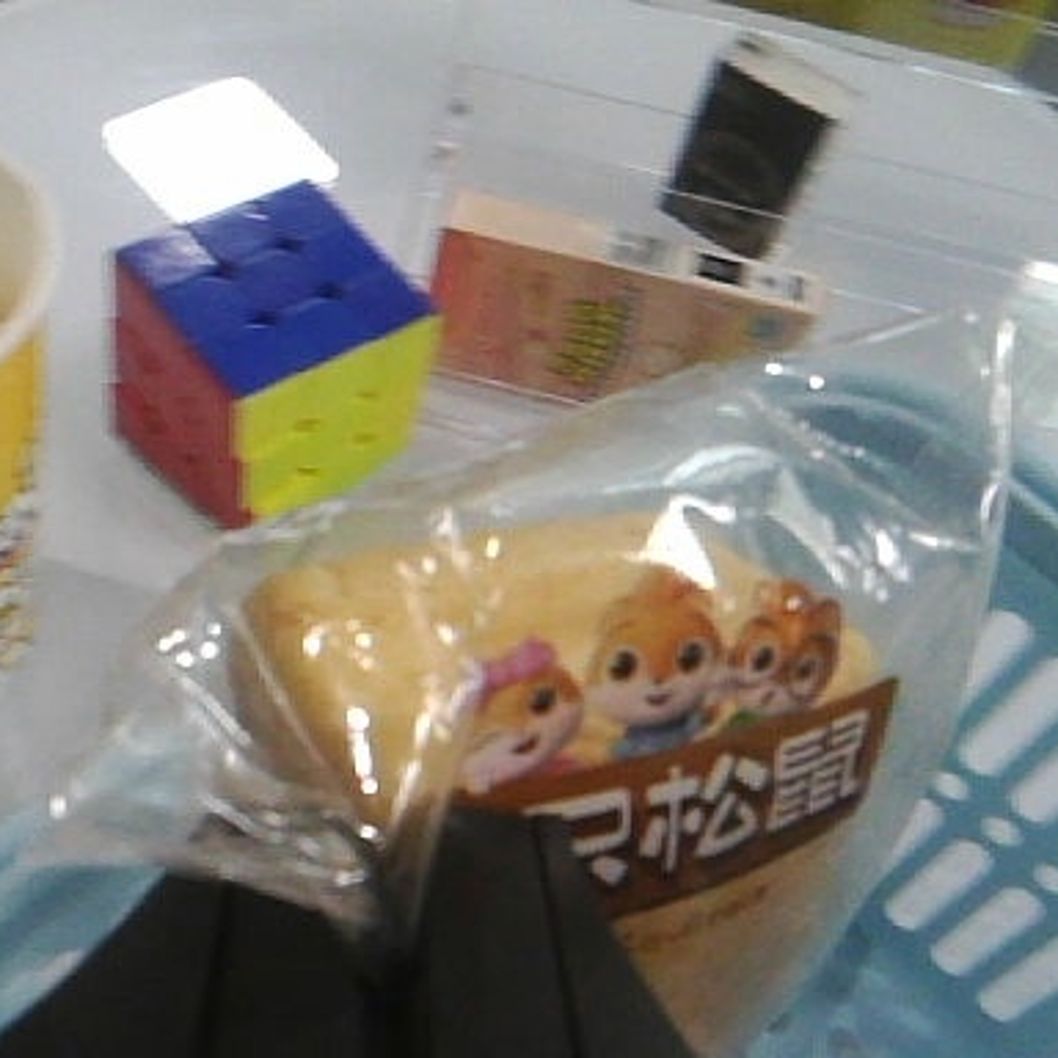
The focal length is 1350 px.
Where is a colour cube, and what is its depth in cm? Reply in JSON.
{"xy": [271, 343], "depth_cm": 48.7}
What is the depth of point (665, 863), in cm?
13.4
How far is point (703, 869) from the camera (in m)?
0.138
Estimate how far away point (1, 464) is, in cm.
39.6
